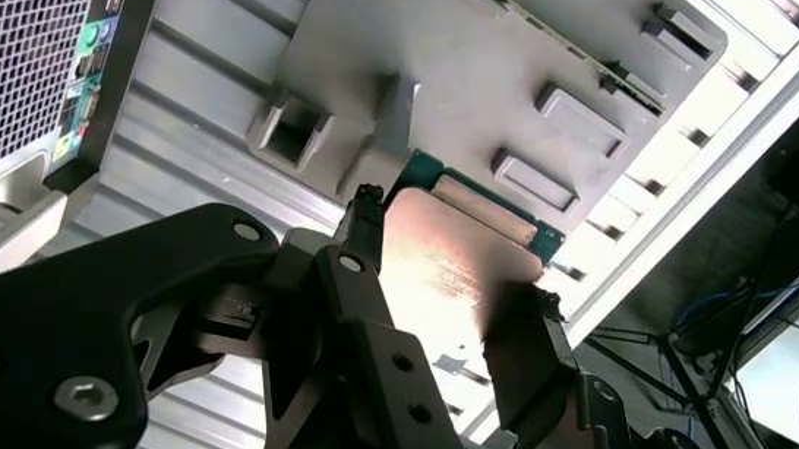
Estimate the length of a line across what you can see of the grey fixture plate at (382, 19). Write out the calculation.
Actual size ≈ 22.3 cm
Edges: (290, 46), (673, 108)
Apparent size = √((673 − 290)² + (108 − 46)²) = 388 px
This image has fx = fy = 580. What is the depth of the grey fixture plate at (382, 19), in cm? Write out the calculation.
Depth = focal length × actual size / apparent size = 580 × 22.3 / 388 = 33.3 cm
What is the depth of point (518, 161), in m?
0.362
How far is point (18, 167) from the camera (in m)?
0.296
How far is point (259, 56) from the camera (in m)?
0.346
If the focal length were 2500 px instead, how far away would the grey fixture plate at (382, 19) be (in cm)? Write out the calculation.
Depth = focal length × actual size / apparent size = 2500 × 22.3 / 388 = 143.7 cm
